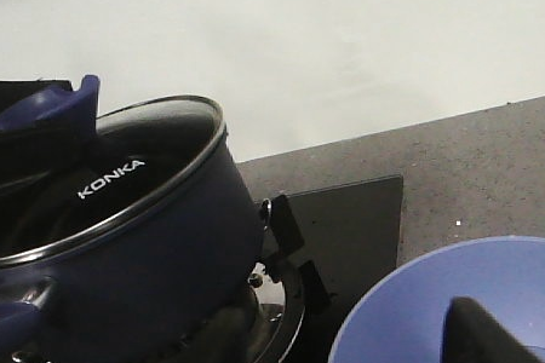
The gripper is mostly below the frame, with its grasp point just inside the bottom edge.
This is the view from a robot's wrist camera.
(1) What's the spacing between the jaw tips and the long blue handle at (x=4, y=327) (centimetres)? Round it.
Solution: 23 centimeters.
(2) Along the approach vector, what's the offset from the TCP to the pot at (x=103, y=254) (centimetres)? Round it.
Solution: 17 centimeters.
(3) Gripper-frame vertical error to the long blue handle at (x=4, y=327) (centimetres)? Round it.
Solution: Down: 9 centimeters.
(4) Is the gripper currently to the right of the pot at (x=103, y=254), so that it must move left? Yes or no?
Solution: Yes.
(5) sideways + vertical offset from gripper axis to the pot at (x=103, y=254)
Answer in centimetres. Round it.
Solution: Left: 12 centimeters, down: 7 centimeters.
